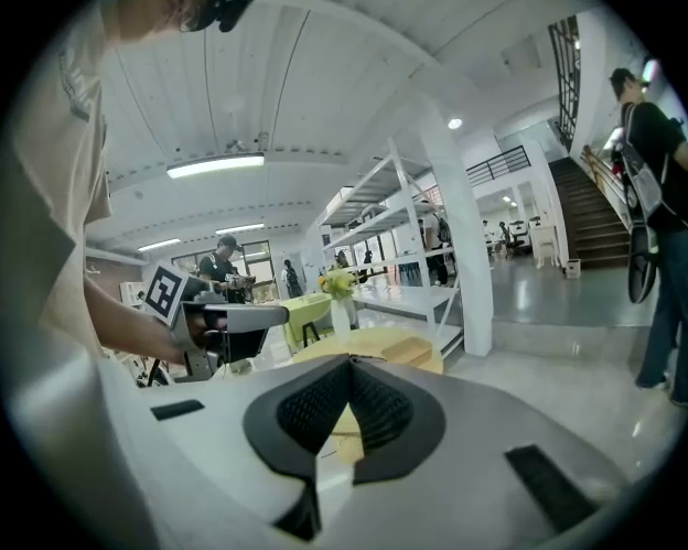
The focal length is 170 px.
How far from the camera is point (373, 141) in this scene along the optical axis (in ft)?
6.313

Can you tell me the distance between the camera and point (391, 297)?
1.873m

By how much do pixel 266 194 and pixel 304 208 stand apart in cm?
130.2

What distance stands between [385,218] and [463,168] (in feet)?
2.953

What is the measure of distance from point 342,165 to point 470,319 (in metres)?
2.856

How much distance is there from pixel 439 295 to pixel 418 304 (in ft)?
0.930

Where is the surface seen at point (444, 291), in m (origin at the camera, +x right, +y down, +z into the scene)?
(1.041, 0.176, 1.560)

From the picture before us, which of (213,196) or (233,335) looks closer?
(233,335)

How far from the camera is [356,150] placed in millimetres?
2253

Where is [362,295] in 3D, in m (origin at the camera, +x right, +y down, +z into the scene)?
(0.245, 0.284, 2.230)

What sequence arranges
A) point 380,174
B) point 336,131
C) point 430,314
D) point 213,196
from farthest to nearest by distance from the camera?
point 213,196, point 336,131, point 380,174, point 430,314

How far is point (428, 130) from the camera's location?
1185 mm

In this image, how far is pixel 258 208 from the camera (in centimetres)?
385.7

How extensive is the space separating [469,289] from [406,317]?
3.806ft

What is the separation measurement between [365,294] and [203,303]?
2170mm

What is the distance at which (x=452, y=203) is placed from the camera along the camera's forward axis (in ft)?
4.054

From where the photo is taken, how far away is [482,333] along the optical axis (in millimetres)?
1226

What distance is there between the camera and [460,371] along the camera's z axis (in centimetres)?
115.0

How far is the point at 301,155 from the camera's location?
2.205m

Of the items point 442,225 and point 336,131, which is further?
point 442,225

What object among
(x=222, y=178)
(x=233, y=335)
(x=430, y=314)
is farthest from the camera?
(x=222, y=178)

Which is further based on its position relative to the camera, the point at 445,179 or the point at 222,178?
the point at 222,178

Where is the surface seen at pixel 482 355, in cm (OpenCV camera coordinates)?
(130.6, 77.6, 121.7)
